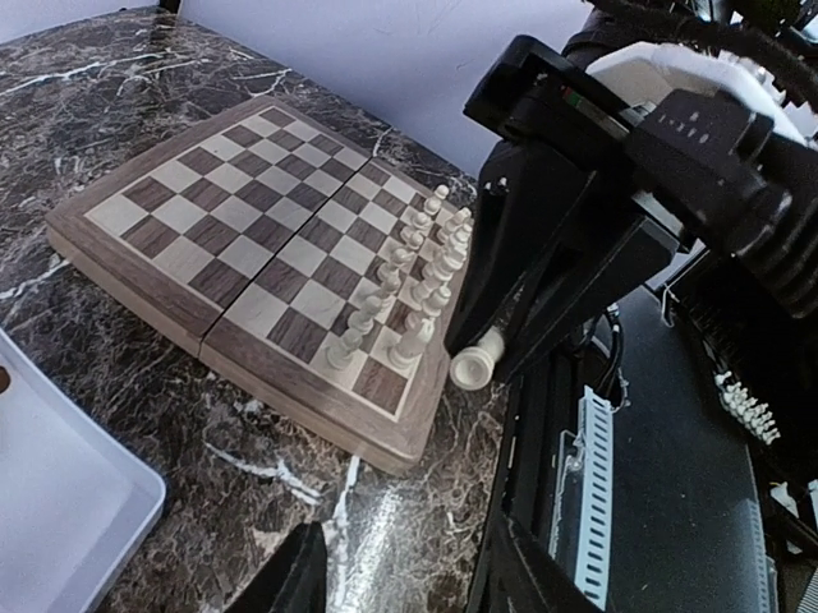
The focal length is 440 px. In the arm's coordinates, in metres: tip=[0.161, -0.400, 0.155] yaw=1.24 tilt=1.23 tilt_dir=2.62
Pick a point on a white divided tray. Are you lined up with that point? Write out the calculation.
White divided tray: pixel (81, 501)
Spot straight below the gripper: (272, 588)
Gap right in the picture ≈ -0.104 m
Gap up in the picture ≈ 0.018 m
Picture right, in the arm's axes = (cos(yaw), sin(yaw)) = (cos(1.24), sin(1.24)) = (0.325, 0.946)
Picture up, in the arm's axes = (-sin(yaw), cos(yaw)) = (-0.946, 0.325)
Move = gap right * picture right + gap up * picture up = -0.104 * (0.325, 0.946) + 0.018 * (-0.946, 0.325) = (-0.051, -0.093) m
Target = tip + move = (0.161, -0.400) + (-0.051, -0.093) = (0.110, -0.493) m
Distance to move = sqrt((-0.051)^2 + (-0.093)^2) = 0.106 m
Lined up (within 0.02 m)? 0.106 >= 0.02, so no
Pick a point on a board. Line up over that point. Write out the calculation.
Board: pixel (248, 230)
Spot straight below the gripper: (272, 588)
Gap right in the picture ≈ -0.063 m
Gap up in the picture ≈ 0.216 m
Picture right, in the arm's axes = (cos(yaw), sin(yaw)) = (cos(1.24), sin(1.24)) = (0.325, 0.946)
Picture up, in the arm's axes = (-sin(yaw), cos(yaw)) = (-0.946, 0.325)
Move = gap right * picture right + gap up * picture up = -0.063 * (0.325, 0.946) + 0.216 * (-0.946, 0.325) = (-0.225, 0.011) m
Target = tip + move = (0.161, -0.400) + (-0.225, 0.011) = (-0.064, -0.389) m
Distance to move = sqrt((-0.225)^2 + 0.011^2) = 0.225 m
Lined up before moving (within 0.02 m)? 0.225 >= 0.02, so no
